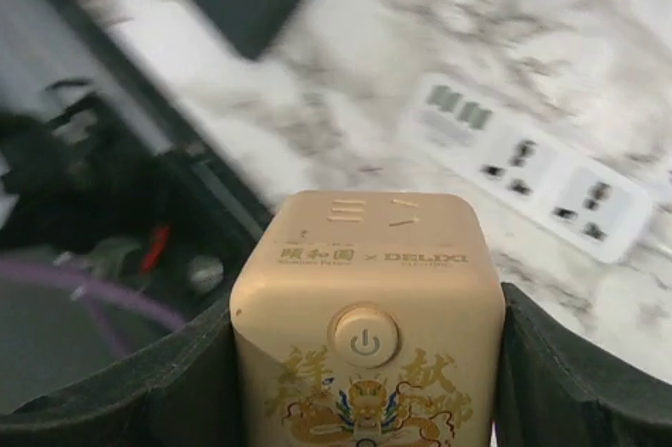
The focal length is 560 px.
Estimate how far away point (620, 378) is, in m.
0.081
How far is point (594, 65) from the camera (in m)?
0.340
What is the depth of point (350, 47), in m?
0.396
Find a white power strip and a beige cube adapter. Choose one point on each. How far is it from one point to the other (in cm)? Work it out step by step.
White power strip: pixel (580, 200), depth ≈ 31.9 cm
Beige cube adapter: pixel (367, 299), depth ≈ 10.7 cm
Offset across the image ≈ 11.2 cm
Depth offset = 31.9 - 10.7 = 21.2 cm
Total distance = √(offset across the image² + depth offset²) = √(11.2² + 21.2²) = 24.0 cm
